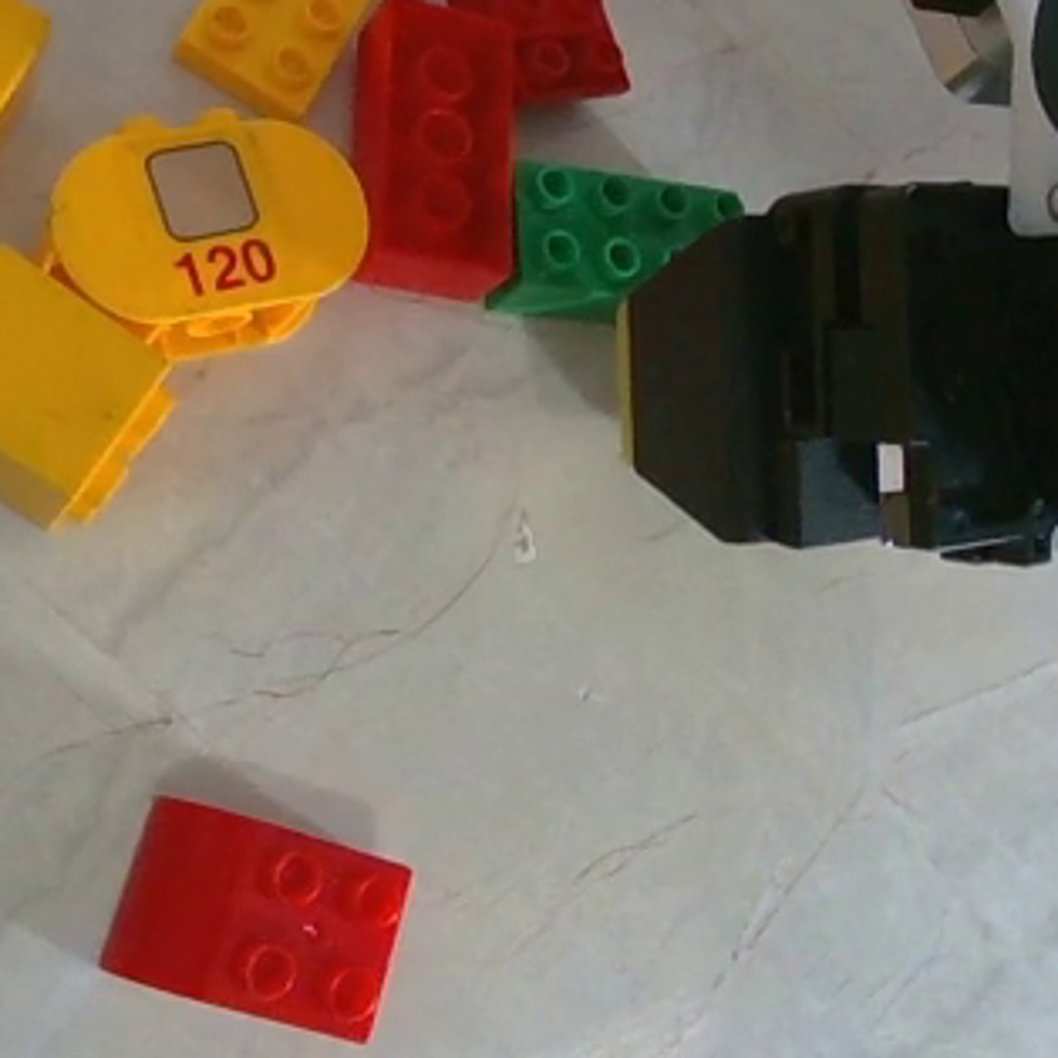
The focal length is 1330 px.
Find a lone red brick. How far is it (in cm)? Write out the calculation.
Position in the image: (261, 914)
Edges: (126, 880), (391, 958)
Apparent size = √((391 − 126)² + (958 − 880)²) = 276 px
Physical size ≈ 5.1 cm
Depth = focal length × physical size / apparent size = 1330 × 5.1 / 276 = 24.6 cm
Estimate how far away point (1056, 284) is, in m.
0.22
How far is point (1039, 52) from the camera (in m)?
0.14
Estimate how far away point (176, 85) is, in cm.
29.3
